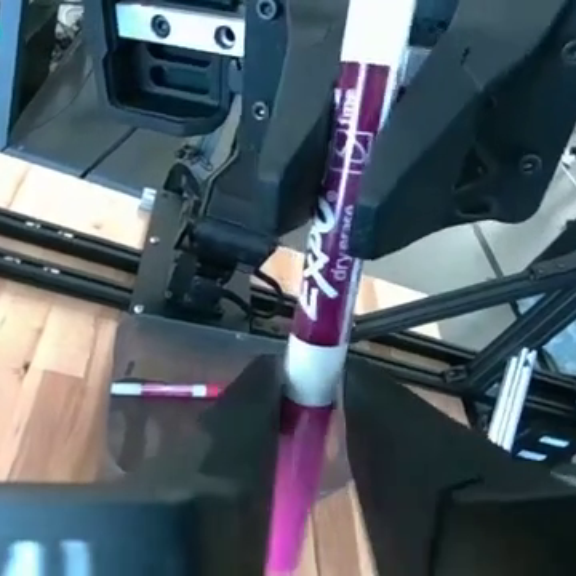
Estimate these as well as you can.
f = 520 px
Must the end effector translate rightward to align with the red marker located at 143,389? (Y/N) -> N
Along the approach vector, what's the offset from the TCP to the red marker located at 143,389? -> 0.313 m
